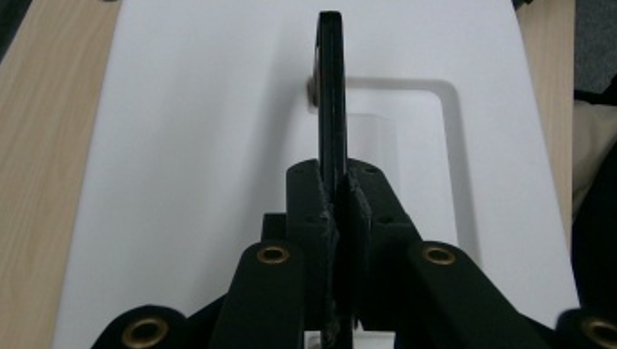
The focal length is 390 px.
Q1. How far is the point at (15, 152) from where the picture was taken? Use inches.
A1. 15.5in

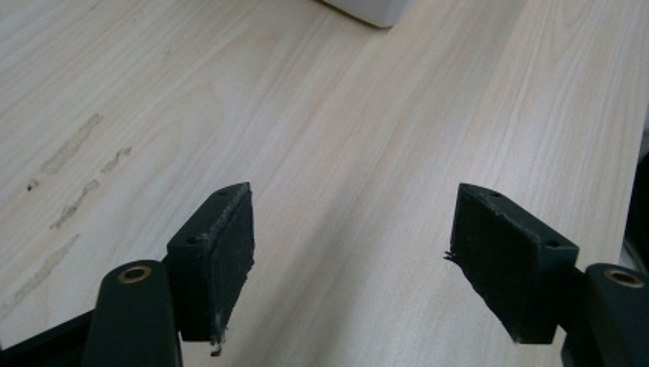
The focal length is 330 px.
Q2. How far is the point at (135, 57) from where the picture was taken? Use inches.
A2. 7.7in

